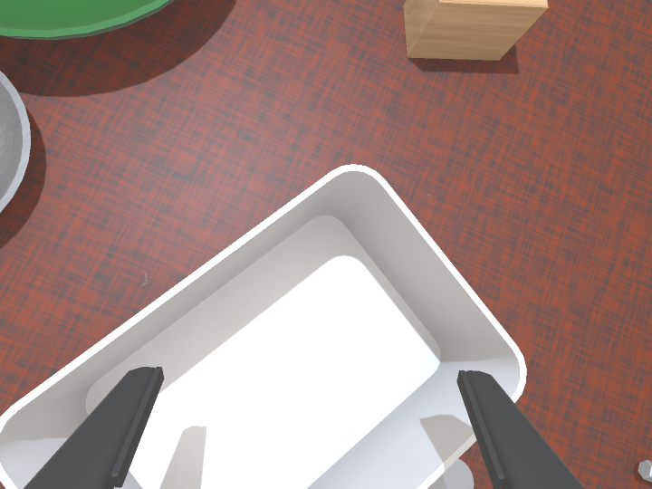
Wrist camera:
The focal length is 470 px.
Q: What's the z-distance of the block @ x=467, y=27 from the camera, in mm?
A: 217 mm
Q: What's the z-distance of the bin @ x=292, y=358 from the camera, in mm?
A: 206 mm
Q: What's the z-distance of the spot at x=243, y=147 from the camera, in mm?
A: 220 mm
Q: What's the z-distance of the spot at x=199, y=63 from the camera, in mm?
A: 224 mm
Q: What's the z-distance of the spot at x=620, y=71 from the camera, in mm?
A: 258 mm
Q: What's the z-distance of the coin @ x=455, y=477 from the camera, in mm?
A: 209 mm
